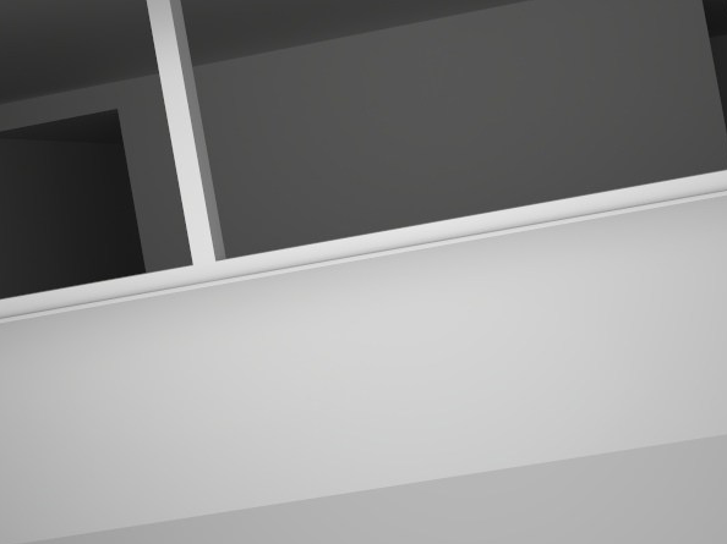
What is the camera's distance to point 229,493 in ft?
13.7

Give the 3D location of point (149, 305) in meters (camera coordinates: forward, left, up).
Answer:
(4.15, 0.79, -0.12)

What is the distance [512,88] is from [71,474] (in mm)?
5829

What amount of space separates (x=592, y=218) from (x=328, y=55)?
6203 mm

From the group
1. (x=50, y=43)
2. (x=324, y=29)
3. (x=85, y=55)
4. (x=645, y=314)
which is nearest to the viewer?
(x=645, y=314)

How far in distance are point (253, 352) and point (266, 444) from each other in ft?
1.12

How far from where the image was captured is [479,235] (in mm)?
3573

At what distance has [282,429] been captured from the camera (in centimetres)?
410

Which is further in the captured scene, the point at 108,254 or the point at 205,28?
the point at 108,254

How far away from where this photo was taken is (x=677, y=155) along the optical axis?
8.86 meters

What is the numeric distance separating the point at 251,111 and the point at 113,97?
1275 mm

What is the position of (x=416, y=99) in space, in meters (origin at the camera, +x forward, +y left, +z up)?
(9.24, -0.46, 1.49)

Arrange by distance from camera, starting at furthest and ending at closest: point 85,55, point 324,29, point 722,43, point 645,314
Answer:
point 722,43 > point 324,29 > point 85,55 > point 645,314

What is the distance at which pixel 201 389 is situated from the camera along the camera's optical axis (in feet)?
13.6

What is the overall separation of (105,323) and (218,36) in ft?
14.9

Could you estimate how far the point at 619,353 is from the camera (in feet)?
12.6

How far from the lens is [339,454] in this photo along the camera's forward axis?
4.07m

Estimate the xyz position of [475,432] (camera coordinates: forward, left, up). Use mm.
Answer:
(3960, -408, -579)

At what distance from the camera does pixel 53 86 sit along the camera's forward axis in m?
9.41

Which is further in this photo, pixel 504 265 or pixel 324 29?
pixel 324 29

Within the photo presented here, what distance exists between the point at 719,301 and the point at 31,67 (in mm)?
6175

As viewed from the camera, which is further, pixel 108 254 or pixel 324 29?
pixel 108 254

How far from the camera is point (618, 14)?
8.84m
